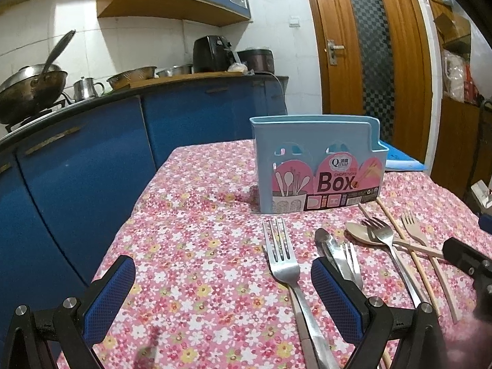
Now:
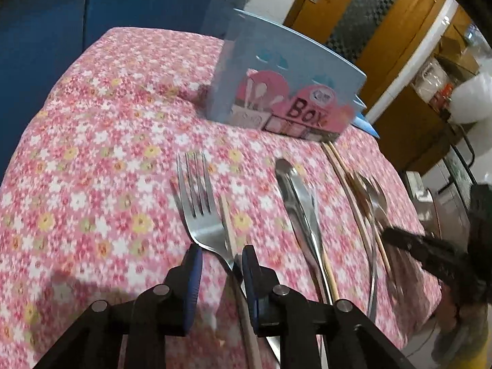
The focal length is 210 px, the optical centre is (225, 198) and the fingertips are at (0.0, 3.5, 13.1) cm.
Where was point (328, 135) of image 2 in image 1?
[367, 193]
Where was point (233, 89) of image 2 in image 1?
[269, 184]
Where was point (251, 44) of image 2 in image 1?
[268, 144]
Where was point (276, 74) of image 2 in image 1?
[295, 161]
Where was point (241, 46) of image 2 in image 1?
[262, 148]
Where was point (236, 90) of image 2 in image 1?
[271, 185]
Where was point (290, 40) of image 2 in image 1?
[294, 129]
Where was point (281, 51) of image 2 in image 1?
[292, 140]
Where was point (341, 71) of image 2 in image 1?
[348, 132]
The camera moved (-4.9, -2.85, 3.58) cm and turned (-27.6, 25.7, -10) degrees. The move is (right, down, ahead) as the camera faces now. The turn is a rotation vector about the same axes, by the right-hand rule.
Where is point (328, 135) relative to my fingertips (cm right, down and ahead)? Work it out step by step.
Same point in image 1: (367, 193)
Lens distortion: too large to triangulate
Depth ≈ 24.3 cm
Right of the camera ≈ 13.6 cm
Down from the camera ≈ -8.2 cm
From the fingertips = (right, down, depth) - fingertips = (13.6, -8.2, 24.3) - (0.0, 3.5, 13.1) = (13.6, -11.7, 11.2) cm
If I closed now, would that point be between the fingertips? no
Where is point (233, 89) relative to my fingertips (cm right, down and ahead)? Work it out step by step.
Same point in image 1: (269, 184)
Lens distortion: noticeable, but triangulation still works here
With the camera's turn undone = (269, 184) rotated by (27.6, -25.7, 10) degrees = (183, 69)
Shift in x = 183 - 233 = -50 px
Pixels from centre = 183 - 225 = -42 px
Depth = (focal length * move right - pixels from centre * move ahead) / shift = (210 * (-4.9) - (-42) * 3.58) / (-50) = (-1029 - (-150.36)) / (-50) = -878.64 / (-50) = 17.6 cm
Right of the camera ≈ 0.8 cm
Down from the camera ≈ -10.1 cm
From the fingertips = (right, down, depth) - fingertips = (0.8, -10.1, 17.6) - (0.0, 3.5, 13.1) = (0.8, -13.6, 4.5) cm
If I closed now, would that point be between the fingertips? no
